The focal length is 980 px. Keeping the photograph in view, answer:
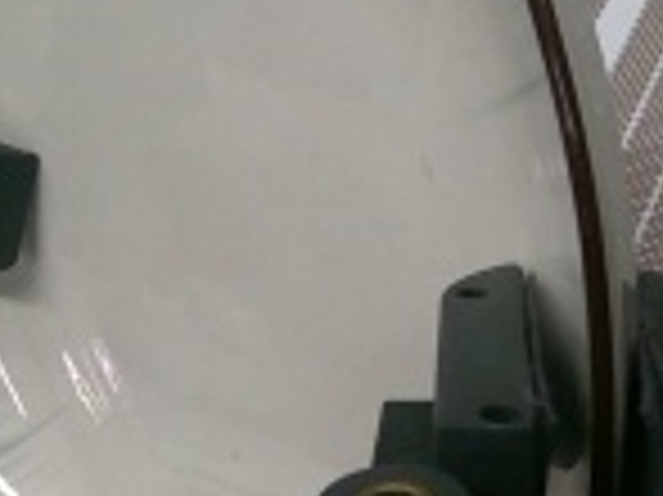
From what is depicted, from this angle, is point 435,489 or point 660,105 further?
point 660,105

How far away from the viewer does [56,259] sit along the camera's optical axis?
19.7 centimetres

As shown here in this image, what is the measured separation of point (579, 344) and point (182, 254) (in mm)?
96

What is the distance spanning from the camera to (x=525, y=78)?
10.2 centimetres

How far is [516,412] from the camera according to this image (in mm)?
75

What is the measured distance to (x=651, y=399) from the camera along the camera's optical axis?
80mm

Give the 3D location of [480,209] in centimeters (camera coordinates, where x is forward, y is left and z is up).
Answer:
(11.4, -1.8, 0.4)

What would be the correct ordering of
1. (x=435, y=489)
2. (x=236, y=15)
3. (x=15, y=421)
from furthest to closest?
1. (x=15, y=421)
2. (x=236, y=15)
3. (x=435, y=489)

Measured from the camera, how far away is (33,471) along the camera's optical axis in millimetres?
195

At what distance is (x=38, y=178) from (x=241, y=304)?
0.054 meters

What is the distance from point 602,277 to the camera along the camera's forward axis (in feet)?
0.262

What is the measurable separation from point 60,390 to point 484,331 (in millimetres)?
126

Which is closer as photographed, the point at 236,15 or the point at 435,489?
the point at 435,489

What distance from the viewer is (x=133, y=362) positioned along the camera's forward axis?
18.8 centimetres

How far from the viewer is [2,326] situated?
20.2 centimetres

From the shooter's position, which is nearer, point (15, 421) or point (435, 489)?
point (435, 489)

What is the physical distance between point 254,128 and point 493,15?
6.0cm

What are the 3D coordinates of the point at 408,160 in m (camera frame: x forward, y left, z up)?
(0.126, -0.010, 0.011)

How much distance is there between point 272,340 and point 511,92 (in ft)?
0.240

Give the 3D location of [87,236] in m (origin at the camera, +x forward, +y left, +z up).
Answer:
(0.192, 0.044, 0.002)

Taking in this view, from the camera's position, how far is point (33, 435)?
0.197m

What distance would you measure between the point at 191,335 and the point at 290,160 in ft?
0.141

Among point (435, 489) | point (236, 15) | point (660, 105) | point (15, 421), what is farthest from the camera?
point (660, 105)
